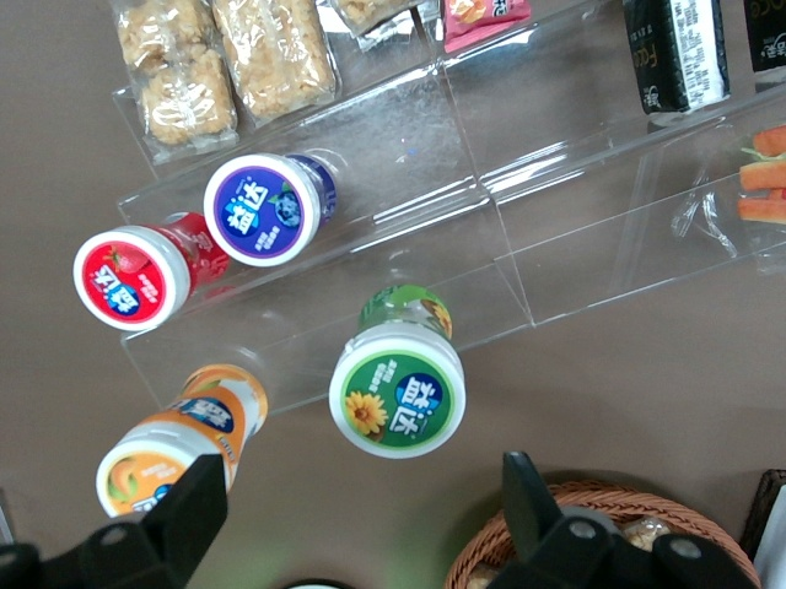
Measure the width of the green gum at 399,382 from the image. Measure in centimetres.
Something like 5.4 cm.
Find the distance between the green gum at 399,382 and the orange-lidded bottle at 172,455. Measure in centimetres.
I get 10.5 cm.
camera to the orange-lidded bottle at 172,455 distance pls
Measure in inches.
Somewhere near 8.0 in.
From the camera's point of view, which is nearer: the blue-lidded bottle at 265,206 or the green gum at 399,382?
Pretty sure it's the green gum.
